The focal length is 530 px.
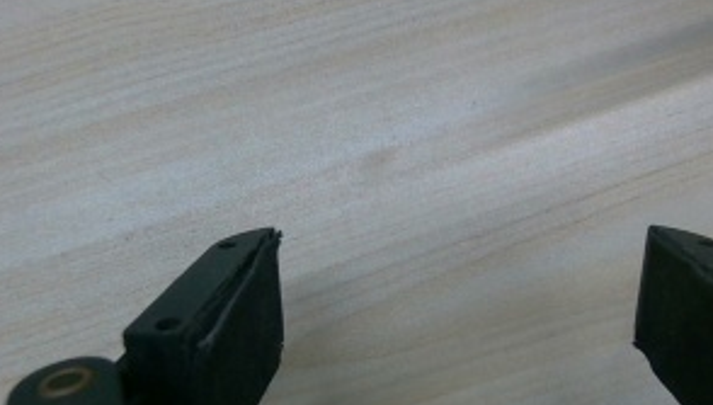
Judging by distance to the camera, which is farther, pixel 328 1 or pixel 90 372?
pixel 328 1

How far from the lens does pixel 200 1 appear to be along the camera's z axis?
0.14m

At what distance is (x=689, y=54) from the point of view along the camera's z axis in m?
0.13

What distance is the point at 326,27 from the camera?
0.442 feet

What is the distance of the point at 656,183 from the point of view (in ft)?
0.40

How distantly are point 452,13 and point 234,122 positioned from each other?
61 mm

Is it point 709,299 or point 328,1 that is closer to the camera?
point 709,299

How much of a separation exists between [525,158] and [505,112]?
1.3 centimetres

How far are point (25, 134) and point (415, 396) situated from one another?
0.11 metres

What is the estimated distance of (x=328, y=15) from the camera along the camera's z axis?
13.5 cm

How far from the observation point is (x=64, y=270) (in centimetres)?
12.3

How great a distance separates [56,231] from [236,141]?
0.04 meters

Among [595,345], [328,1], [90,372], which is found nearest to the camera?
[90,372]

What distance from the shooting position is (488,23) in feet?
0.44

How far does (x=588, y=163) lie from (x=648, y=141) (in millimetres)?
17

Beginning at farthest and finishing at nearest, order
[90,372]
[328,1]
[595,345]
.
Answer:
[328,1]
[595,345]
[90,372]

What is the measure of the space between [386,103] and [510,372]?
70 millimetres

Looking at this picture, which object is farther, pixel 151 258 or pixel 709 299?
pixel 151 258

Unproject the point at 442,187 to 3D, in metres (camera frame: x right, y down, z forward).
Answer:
(0.021, -0.003, 0.124)

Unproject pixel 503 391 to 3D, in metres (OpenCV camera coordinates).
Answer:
(0.033, 0.042, 0.113)

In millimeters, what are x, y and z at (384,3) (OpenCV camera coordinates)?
(7, -51, 136)

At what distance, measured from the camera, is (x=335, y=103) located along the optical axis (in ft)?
0.43

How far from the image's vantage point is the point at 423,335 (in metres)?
0.12
